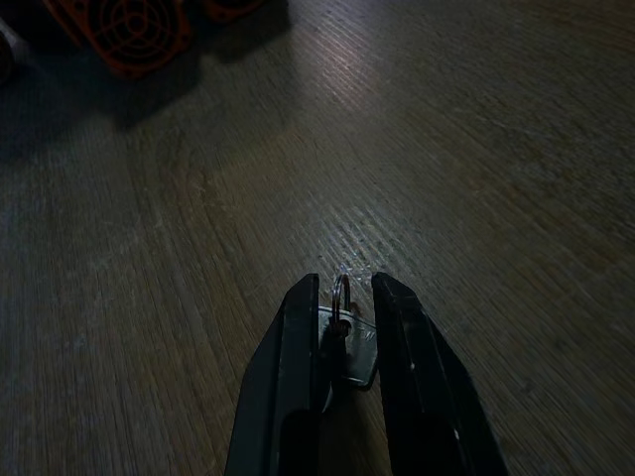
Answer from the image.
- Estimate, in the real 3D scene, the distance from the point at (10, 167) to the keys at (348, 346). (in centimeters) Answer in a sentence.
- Measured point to point, the point at (10, 167) and the keys at (348, 346) are 23.8 centimeters apart.
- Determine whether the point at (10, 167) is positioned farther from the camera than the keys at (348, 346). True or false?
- true
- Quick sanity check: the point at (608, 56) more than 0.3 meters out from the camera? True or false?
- false
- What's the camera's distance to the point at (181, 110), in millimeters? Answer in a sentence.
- In camera coordinates, the point at (181, 110) has a depth of 214 millimeters.
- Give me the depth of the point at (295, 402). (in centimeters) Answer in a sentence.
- Seen from the camera, the point at (295, 402) lies at a depth of 6.9 centimeters.
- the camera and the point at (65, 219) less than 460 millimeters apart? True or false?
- true
